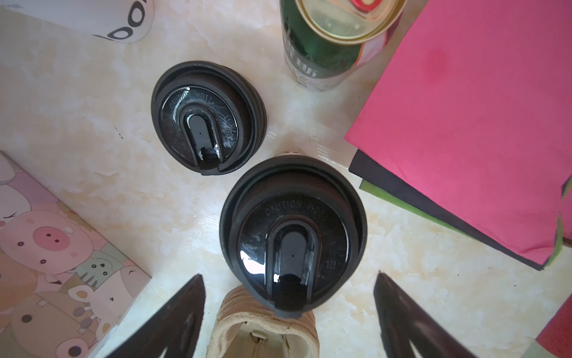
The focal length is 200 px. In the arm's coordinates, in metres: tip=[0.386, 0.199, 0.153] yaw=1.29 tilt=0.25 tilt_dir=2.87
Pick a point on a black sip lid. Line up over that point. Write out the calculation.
Black sip lid: pixel (292, 236)
Going straight down, the gripper lands at: (286, 263)
Error right in the image: about 0.003 m
Error up in the image: about 0.015 m
Image right, in the arm's axes = (cos(yaw), sin(yaw)) = (cos(1.29), sin(1.29)) = (0.277, 0.961)
Image up, in the arm's axes = (-sin(yaw), cos(yaw)) = (-0.961, 0.277)
Move = error right * image right + error up * image up = 0.003 * (0.277, 0.961) + 0.015 * (-0.961, 0.277) = (-0.014, 0.007) m
Goal = tip + move = (0.386, 0.199) + (-0.014, 0.007) = (0.372, 0.206) m
Distance to move = sqrt((-0.014)^2 + 0.007^2) = 0.016 m
Lined up before the move (within 0.02 m)? 0.016 < 0.02, so yes
